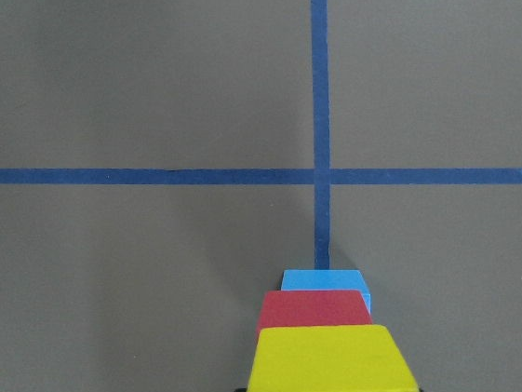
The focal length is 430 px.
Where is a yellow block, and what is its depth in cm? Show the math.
Location: (329, 361)
Endpoints: (254, 361), (405, 361)
Apparent size = 405 - 254 = 151 px
Actual size: about 4.9 cm
Distance = focal length * actual size / apparent size = 430 * 4.9 / 151 = 14.0 cm
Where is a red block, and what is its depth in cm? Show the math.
Location: (286, 307)
Endpoints: (260, 313), (364, 302)
Apparent size = sqrt((364 - 260)^2 + (313 - 302)^2) = 105 px
Actual size: about 4.9 cm
Distance = focal length * actual size / apparent size = 430 * 4.9 / 105 = 20.1 cm
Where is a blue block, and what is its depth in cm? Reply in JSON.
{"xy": [296, 279], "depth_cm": 25.9}
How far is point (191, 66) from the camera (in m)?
0.27
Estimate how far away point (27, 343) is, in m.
0.29
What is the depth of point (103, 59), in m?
0.27
